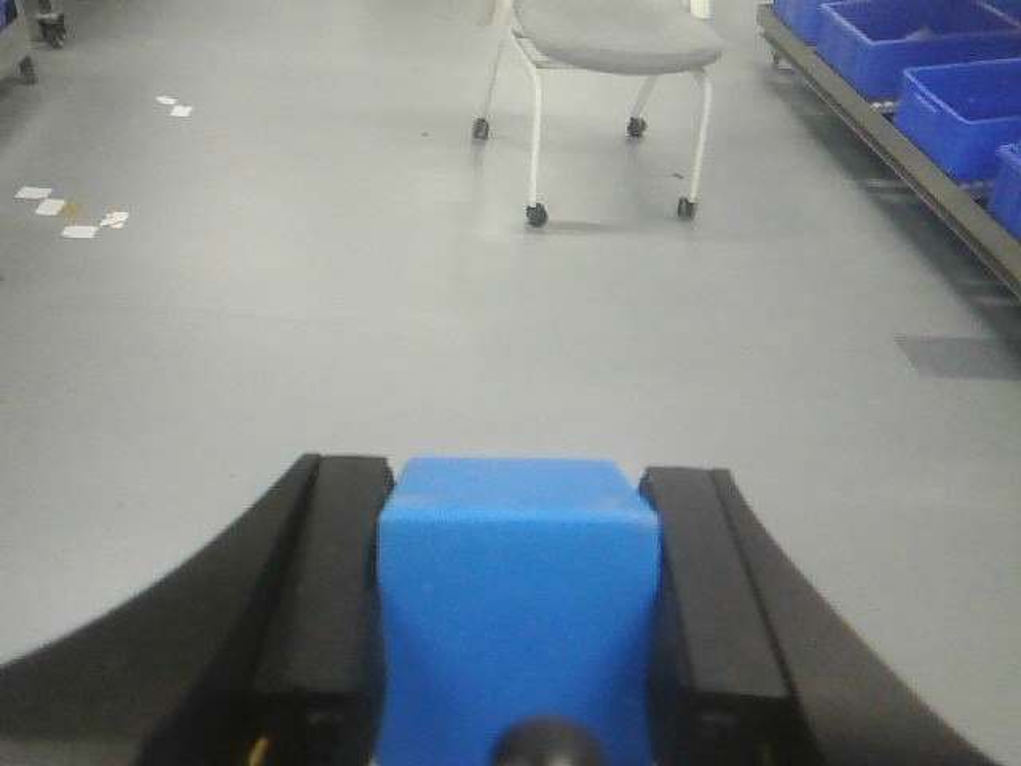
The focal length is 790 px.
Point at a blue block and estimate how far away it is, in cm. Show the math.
Position in the image: (519, 613)
Opposite edges: (381, 611), (654, 613)
Size in pixels = √((654 − 381)² + (613 − 611)²) = 273 px
Actual size ≈ 3.5 cm
Depth = focal length × actual size ÷ size in pixels = 790 × 3.5 ÷ 273 = 10.1 cm
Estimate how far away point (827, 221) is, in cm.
218.3
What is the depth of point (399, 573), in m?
0.101
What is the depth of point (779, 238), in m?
2.081
